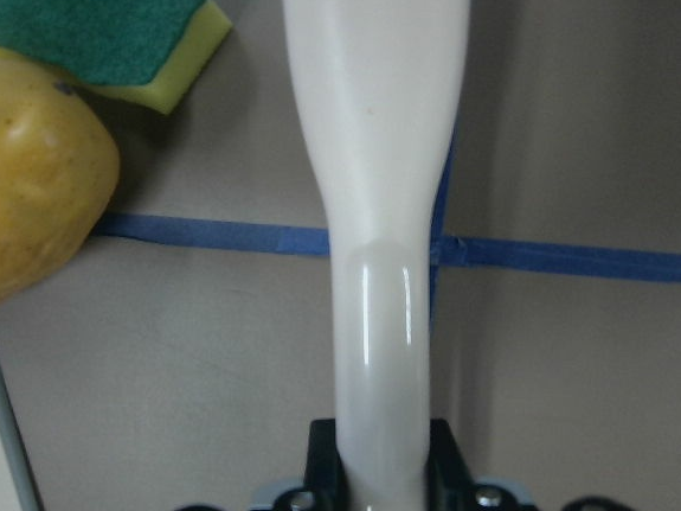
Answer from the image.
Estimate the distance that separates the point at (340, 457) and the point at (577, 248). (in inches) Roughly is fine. Around 4 in.
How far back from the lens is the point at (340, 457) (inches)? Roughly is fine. Around 5 in.
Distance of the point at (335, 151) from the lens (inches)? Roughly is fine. Around 4 in.
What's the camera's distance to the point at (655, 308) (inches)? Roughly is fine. Around 7 in.
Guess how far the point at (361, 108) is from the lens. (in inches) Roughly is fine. Around 4 in.
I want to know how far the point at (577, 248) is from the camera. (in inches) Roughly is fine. Around 7 in.
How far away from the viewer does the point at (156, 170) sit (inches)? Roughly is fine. Around 8 in.
